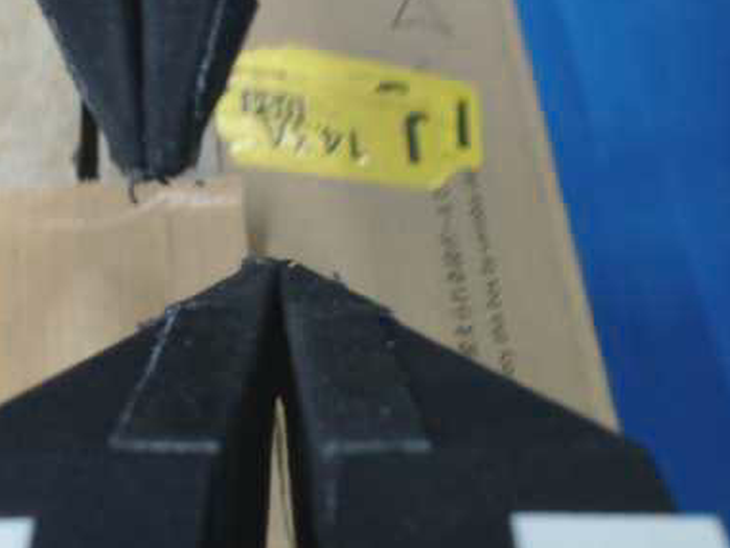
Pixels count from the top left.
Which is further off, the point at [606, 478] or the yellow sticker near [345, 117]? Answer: The yellow sticker near [345, 117].
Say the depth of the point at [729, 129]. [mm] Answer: 448 mm.
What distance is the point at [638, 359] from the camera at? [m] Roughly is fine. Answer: 0.39 m.
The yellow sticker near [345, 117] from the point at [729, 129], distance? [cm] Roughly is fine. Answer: 21 cm.
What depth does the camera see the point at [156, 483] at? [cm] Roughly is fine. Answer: 9 cm.
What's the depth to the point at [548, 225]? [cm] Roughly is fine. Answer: 28 cm.
